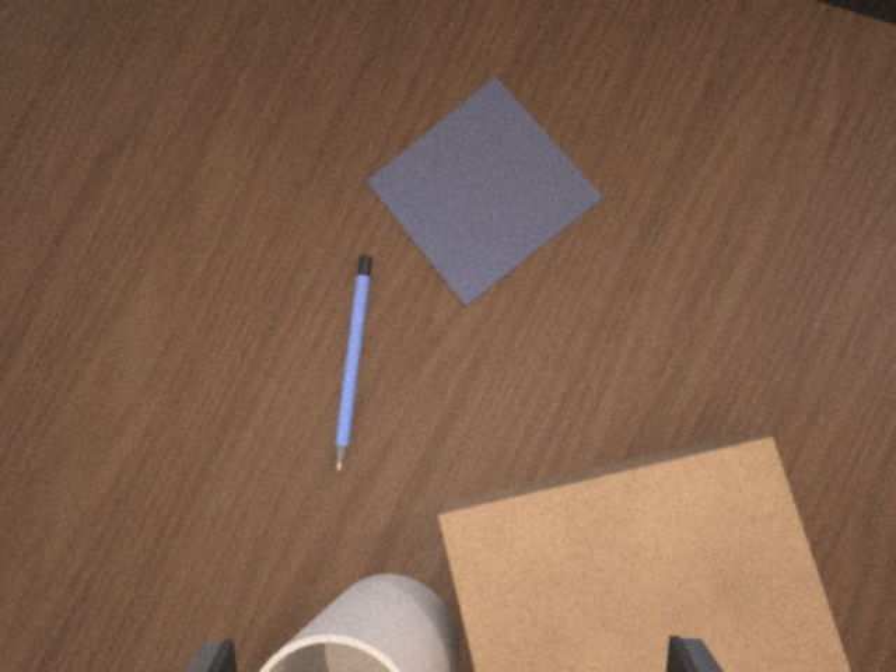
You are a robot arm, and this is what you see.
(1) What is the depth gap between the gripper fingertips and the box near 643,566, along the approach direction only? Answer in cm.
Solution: 15.4cm forward.
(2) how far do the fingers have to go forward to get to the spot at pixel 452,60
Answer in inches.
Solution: About 12.9in.
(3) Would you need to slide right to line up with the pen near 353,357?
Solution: no
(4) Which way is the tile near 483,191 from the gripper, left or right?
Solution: The tile near 483,191? right.
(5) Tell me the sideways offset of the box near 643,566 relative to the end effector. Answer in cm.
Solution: 9.6cm to the right, roughly.
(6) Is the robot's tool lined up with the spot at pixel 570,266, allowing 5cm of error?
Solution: no
